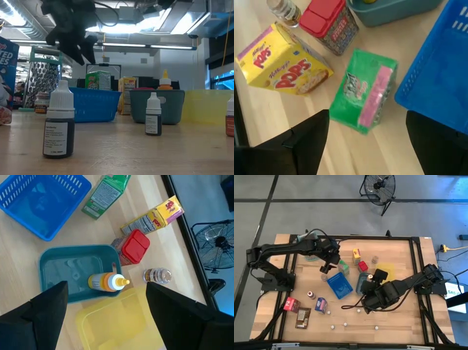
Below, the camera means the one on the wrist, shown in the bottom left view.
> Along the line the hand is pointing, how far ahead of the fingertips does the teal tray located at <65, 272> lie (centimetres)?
20.5
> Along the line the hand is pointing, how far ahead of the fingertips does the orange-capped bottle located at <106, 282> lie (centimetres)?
15.0
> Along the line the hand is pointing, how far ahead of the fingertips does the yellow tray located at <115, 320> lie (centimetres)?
19.8
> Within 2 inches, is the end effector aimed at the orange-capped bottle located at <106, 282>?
nope
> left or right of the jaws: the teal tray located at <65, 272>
left
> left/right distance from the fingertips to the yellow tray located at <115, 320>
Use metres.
0.037 right
